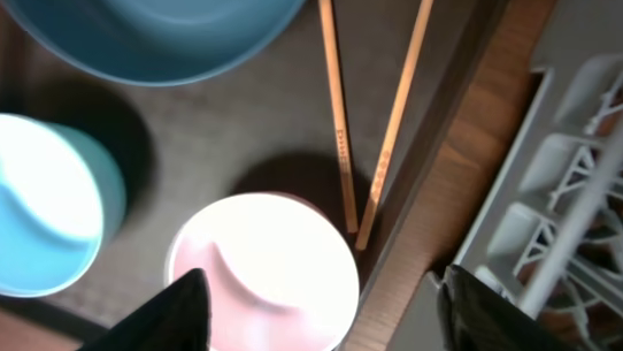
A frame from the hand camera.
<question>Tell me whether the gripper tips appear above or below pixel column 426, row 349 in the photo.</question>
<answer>Above.</answer>
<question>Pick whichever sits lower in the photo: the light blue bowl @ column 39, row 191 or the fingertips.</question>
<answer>The fingertips.</answer>
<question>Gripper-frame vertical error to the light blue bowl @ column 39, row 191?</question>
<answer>65 mm down.</answer>
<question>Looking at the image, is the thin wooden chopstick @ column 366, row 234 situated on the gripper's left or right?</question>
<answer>Right.</answer>
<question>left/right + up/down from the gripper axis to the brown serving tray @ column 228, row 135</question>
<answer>65 mm left, 20 mm down.</answer>
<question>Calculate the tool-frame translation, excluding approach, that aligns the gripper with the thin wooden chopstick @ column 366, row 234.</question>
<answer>33 mm right, 84 mm down.</answer>
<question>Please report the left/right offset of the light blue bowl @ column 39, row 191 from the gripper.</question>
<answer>212 mm left.</answer>
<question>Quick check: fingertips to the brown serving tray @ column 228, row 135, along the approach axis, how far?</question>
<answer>175 mm.</answer>
